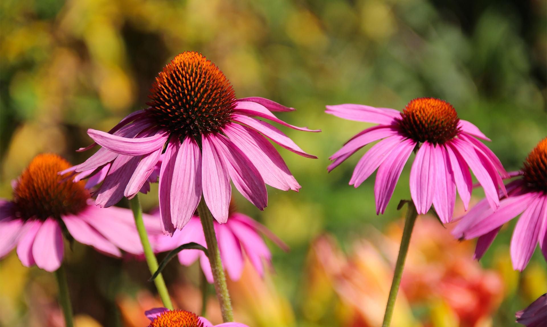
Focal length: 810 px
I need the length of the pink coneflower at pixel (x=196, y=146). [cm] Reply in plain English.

Measured along its longest side, the pink coneflower at pixel (x=196, y=146) is about 9.7 centimetres.

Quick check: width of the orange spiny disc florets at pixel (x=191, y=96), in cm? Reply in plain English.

From the image, the width of the orange spiny disc florets at pixel (x=191, y=96) is estimated at 3.5 centimetres.

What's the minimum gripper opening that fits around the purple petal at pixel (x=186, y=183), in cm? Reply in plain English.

For the purple petal at pixel (x=186, y=183), the width is 1.0 centimetres.

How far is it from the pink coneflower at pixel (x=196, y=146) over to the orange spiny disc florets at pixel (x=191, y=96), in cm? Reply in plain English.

The orange spiny disc florets at pixel (x=191, y=96) lies at a distance from the pink coneflower at pixel (x=196, y=146) of about 3.3 centimetres.

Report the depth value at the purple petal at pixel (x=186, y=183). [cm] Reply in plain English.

Looking through the camera, the purple petal at pixel (x=186, y=183) is about 30.1 centimetres away.

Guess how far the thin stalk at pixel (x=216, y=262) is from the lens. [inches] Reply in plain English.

The thin stalk at pixel (x=216, y=262) sits 12.4 inches from the camera.

